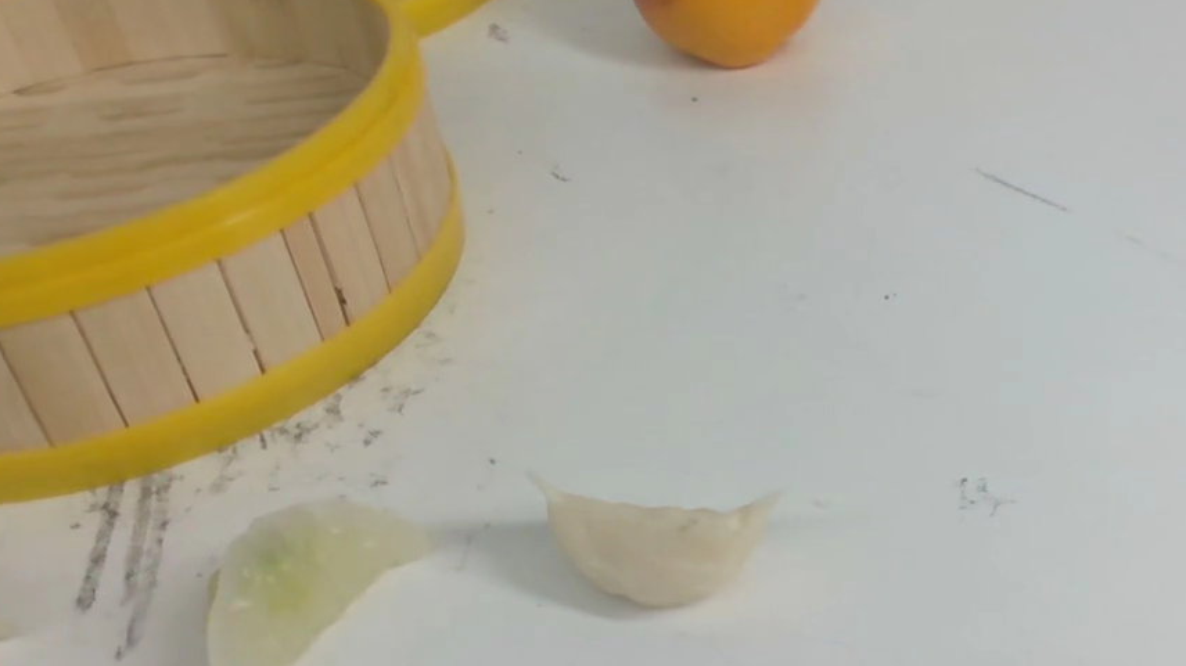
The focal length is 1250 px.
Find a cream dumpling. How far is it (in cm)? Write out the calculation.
Position in the image: (653, 544)
Edge pixels: (645, 606), (653, 507)
Size in pixels = sqrt((653 - 645)**2 + (606 - 507)**2) = 99 px
Actual size ~ 2.3 cm
Distance = focal length * actual size / size in pixels = 1250 * 2.3 / 99 = 29.0 cm
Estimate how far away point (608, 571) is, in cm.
29.2
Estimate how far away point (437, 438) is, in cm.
35.0
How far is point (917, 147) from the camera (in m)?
0.45
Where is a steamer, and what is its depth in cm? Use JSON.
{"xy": [194, 317], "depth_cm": 32.8}
